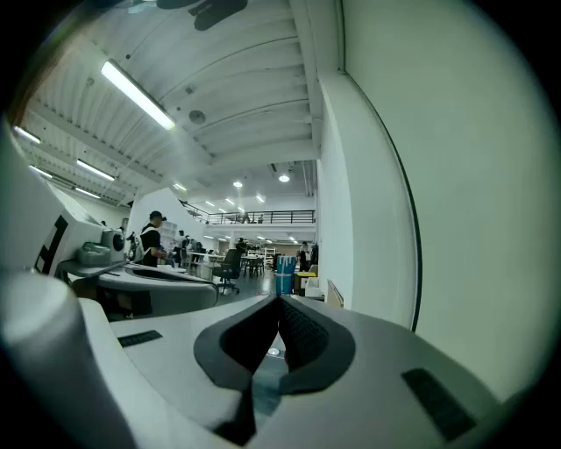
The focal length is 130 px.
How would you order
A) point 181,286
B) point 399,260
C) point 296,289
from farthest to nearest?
1. point 296,289
2. point 399,260
3. point 181,286

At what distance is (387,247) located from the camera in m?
0.363

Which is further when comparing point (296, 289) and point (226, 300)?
point (296, 289)

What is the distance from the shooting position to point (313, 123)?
1.437m

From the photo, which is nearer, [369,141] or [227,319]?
[227,319]

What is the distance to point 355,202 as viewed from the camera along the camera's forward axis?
424 millimetres

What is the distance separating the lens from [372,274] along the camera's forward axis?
1.166 feet

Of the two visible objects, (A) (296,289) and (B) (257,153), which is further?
(A) (296,289)

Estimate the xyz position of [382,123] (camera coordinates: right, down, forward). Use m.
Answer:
(0.491, -0.496, 0.447)

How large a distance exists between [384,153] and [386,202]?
9.25 inches

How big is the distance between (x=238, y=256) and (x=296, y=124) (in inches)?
112.84

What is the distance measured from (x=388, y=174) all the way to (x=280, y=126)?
188.9 centimetres

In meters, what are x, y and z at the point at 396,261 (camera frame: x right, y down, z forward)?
(0.380, 0.120, 0.345)

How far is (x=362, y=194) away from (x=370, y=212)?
0.238 ft

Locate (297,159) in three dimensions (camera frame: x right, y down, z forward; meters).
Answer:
(0.266, -1.076, 1.998)

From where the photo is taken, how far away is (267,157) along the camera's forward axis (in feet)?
6.706

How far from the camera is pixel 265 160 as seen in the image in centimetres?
207.3

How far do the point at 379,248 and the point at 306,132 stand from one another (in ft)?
6.854

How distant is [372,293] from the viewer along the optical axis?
0.342 metres

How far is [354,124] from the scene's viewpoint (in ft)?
1.651

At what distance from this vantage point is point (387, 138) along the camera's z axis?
0.438 meters

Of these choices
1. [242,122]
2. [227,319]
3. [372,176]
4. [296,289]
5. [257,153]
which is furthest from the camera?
[296,289]

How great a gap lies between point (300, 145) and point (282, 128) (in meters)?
0.387
